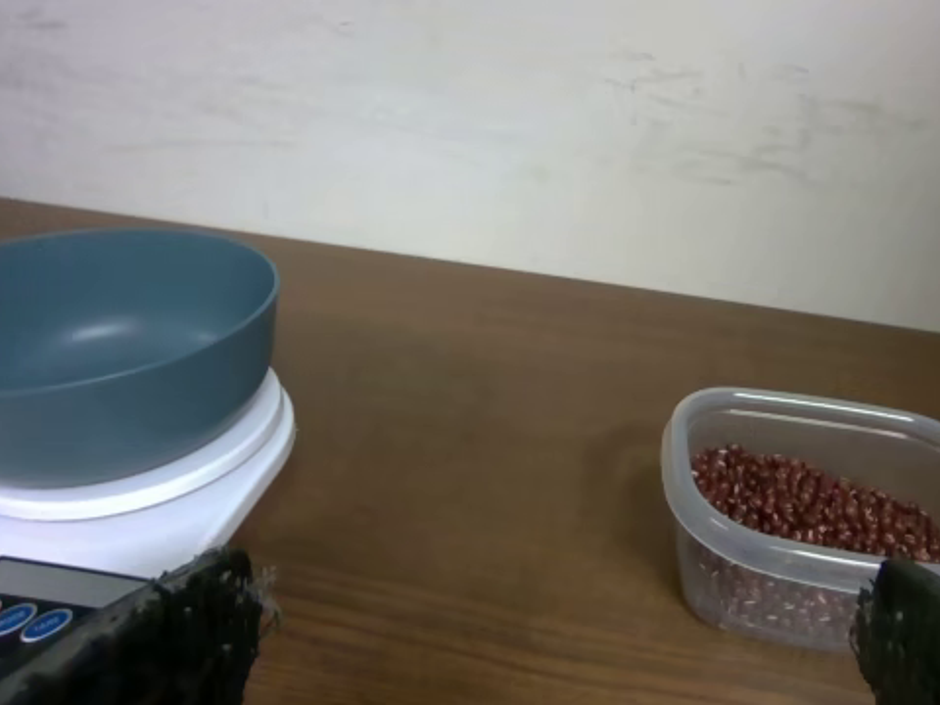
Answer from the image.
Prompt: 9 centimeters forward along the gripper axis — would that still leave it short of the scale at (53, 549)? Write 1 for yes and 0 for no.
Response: 1

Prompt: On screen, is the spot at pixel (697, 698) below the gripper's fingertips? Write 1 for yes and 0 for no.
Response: 1

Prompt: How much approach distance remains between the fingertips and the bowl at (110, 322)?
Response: 259 millimeters

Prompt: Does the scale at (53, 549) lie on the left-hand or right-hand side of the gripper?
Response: left

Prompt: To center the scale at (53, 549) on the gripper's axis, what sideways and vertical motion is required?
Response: left 217 millimeters, then down 114 millimeters

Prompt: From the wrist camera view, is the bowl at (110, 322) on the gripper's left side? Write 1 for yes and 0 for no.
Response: 1

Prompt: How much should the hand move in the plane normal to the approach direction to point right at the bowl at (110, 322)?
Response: left 262 millimeters, then down 62 millimeters

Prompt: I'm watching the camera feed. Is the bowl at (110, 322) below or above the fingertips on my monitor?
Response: above

